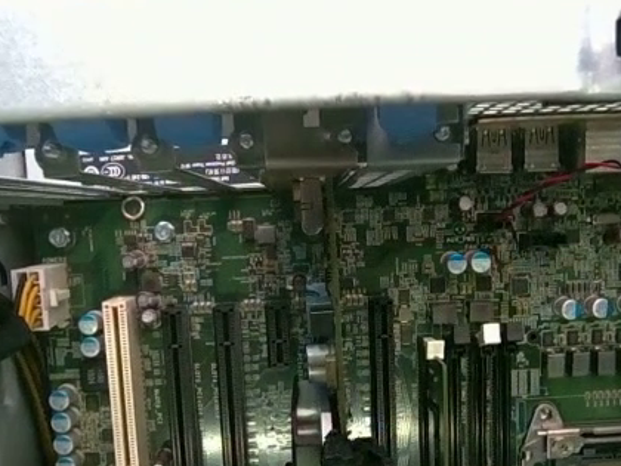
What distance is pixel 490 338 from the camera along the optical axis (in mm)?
215

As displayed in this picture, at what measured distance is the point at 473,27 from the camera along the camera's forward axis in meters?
0.08

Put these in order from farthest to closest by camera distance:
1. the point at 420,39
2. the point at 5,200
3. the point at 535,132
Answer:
the point at 535,132, the point at 5,200, the point at 420,39

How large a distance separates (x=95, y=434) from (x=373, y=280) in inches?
5.11

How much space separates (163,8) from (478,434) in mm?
209

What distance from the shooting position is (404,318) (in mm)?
232

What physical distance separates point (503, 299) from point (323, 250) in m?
0.08

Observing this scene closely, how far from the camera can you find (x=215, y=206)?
9.16 inches

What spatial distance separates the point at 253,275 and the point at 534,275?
4.46 inches

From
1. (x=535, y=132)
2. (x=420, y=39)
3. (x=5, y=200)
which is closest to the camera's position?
(x=420, y=39)

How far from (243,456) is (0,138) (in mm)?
166

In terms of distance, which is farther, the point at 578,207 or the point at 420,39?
the point at 578,207

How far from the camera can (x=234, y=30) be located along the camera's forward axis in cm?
8.2

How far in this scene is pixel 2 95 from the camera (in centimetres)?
8.3

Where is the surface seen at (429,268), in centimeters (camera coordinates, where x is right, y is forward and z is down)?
(4.8, 23.2, 1.4)

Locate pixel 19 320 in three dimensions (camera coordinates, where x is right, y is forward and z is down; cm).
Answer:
(-9.8, 19.6, 3.0)

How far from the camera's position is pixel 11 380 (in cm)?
22.1

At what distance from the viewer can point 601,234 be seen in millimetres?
232

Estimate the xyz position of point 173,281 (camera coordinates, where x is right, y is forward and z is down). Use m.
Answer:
(-0.054, 0.233, 0.020)

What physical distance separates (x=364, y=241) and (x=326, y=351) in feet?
0.23

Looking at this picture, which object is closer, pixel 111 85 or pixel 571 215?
pixel 111 85

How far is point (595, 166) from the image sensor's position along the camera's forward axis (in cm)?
18.3

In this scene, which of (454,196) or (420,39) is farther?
(454,196)
